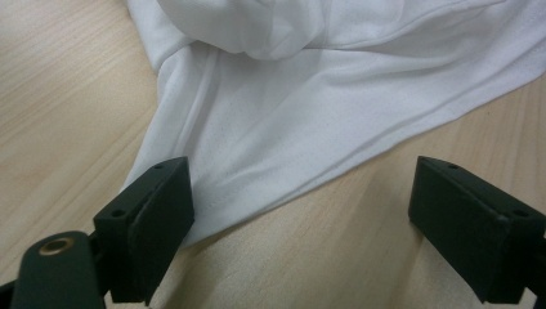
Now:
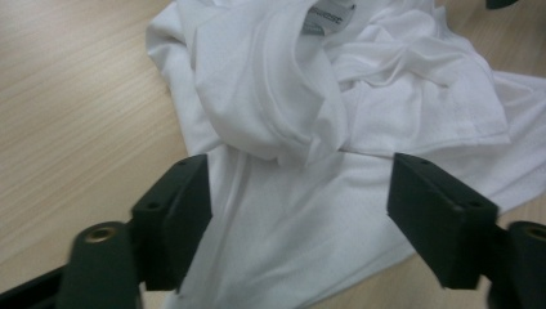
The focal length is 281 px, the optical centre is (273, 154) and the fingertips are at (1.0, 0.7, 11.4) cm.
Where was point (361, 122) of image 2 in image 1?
[338, 11]
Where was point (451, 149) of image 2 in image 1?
[438, 22]
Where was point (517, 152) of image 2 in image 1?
[514, 30]
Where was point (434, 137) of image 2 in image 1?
[419, 9]
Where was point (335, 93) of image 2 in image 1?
out of view
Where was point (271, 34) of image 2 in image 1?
out of view
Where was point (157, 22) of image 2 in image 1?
out of view
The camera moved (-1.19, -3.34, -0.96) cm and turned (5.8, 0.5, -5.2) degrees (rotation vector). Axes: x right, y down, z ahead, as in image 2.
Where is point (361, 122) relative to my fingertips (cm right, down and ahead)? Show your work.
Match in image 1: (338, 11)
Lens distortion: small
Corrected for the turn = (338, 11) rotated by (-5.8, -0.5, 5.2) degrees = (344, 51)
Disparity in y = 51 - 122 = -71 px
Pixels from centre = 51 - 154 = -103 px
Depth = (focal length * move down - pixels from centre * move ahead) / disparity = (281 * (-3.34) - (-103) * (-0.96)) / (-71) = (-938.54 - 98.88) / (-71) = -1037.42 / (-71) = 14.6 cm
Right of the camera = (x - centre x) * depth / focal length = (361 - 273) * 14.6 / 281 = 4.6 cm
Down from the camera = (y - centre y) * depth / focal length = (122 - 154) * 14.6 / 281 = -1.7 cm
From the fingertips = (right, down, depth) - fingertips = (4.6, -1.7, 14.6) - (1.0, 0.7, 11.4) = (3.6, -2.4, 3.2) cm
If I closed now, would that point be between the fingertips? no
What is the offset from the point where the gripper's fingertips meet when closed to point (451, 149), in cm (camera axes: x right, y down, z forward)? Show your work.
Match in image 1: (438, 22)
Lens distortion: small
Corrected for the turn = (438, 22) rotated by (-5.8, -0.5, 5.2) degrees = (438, 70)
Disparity in y = 70 - 149 = -79 px
Pixels from centre = 70 - 154 = -84 px
Depth = (focal length * move down - pixels from centre * move ahead) / disparity = (281 * (-3.34) - (-84) * (-0.96)) / (-79) = (-938.54 - 80.64) / (-79) = -1019.18 / (-79) = 12.9 cm
Right of the camera = (x - centre x) * depth / focal length = (451 - 273) * 12.9 / 281 = 8.2 cm
Down from the camera = (y - centre y) * depth / focal length = (149 - 154) * 12.9 / 281 = -0.2 cm
From the fingertips = (right, down, depth) - fingertips = (8.2, -0.2, 12.9) - (1.0, 0.7, 11.4) = (7.2, -0.9, 1.5) cm
If I closed now, would that point be between the fingertips? no
